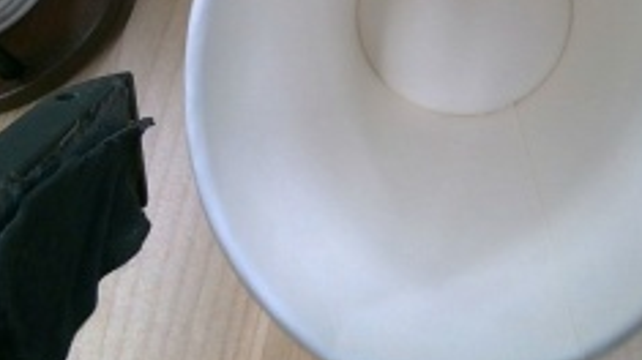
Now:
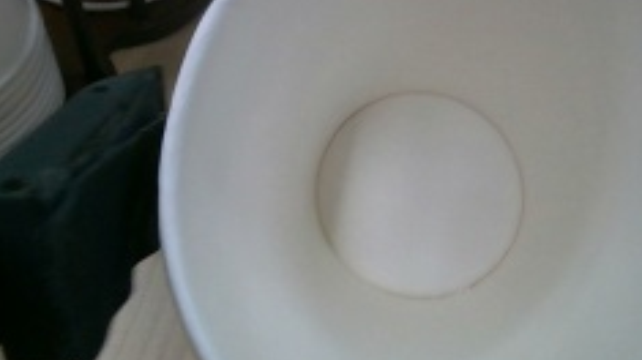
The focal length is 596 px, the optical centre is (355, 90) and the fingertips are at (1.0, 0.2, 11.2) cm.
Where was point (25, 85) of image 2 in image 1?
out of view
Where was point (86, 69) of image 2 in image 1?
out of view
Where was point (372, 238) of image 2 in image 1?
[419, 62]
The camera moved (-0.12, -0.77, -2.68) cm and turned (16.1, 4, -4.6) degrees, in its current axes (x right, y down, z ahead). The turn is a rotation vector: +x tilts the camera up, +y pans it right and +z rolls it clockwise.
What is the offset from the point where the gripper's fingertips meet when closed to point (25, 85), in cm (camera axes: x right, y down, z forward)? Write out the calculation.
In image 1: out of view, so can't triangulate
Depth by eye ≈ 19.8 cm
Right of the camera = (x - centre x) × depth / focal length = (25 - 355) × 19.8 / 596 = -11.0 cm
Down from the camera = (y - centre y) × depth / focal length = (85 - 90) × 19.8 / 596 = -0.2 cm
From the fingertips = (right, down, depth) - fingertips = (-11.0, -0.2, 19.8) - (1.0, 0.2, 11.2) = (-12.0, -0.4, 8.6) cm
Would the fingertips close on that exact spot? no
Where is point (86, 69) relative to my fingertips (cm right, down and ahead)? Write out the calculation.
In image 1: out of view, so can't triangulate
Depth by eye ≈ 23.7 cm
Right of the camera = (x - centre x) × depth / focal length = (86 - 355) × 23.7 / 596 = -10.7 cm
Down from the camera = (y - centre y) × depth / focal length = (69 - 90) × 23.7 / 596 = -0.8 cm
From the fingertips = (right, down, depth) - fingertips = (-10.7, -0.8, 23.7) - (1.0, 0.2, 11.2) = (-11.7, -1.0, 12.5) cm
Would the fingertips close on that exact spot? no
